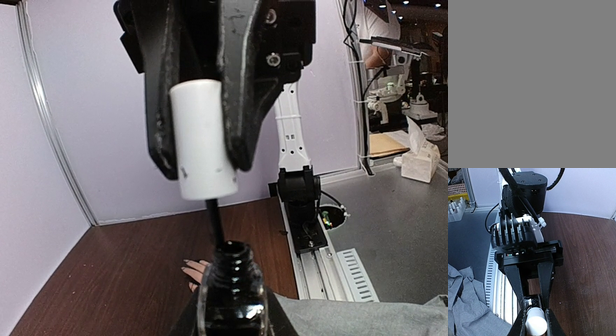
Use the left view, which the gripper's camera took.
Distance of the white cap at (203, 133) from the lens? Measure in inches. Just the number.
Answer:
2.2
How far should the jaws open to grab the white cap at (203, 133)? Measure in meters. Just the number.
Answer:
0.013
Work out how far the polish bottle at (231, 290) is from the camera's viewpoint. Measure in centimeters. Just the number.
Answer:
6.3
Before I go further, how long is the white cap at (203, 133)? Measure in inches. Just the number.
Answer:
1.2
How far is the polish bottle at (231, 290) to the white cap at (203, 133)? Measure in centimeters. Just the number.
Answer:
4.5
